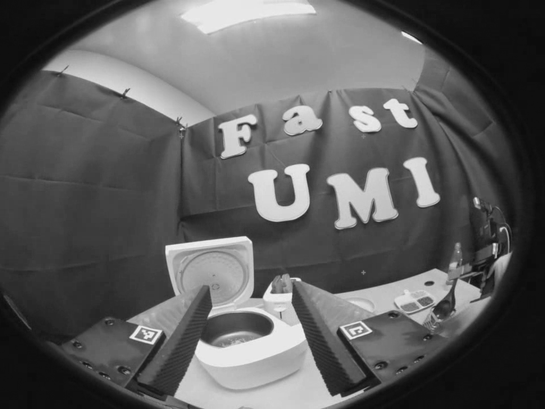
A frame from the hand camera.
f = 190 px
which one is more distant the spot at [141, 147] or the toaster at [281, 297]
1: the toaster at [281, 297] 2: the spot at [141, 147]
2: the spot at [141, 147]

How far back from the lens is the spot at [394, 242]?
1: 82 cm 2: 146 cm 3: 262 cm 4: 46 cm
1: 82 cm

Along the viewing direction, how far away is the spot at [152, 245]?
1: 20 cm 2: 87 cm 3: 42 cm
2: 87 cm

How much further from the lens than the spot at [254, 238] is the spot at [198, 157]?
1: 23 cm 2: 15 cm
1: 23 cm

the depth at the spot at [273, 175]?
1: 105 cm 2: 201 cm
1: 105 cm

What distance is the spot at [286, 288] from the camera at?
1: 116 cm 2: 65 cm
2: 65 cm

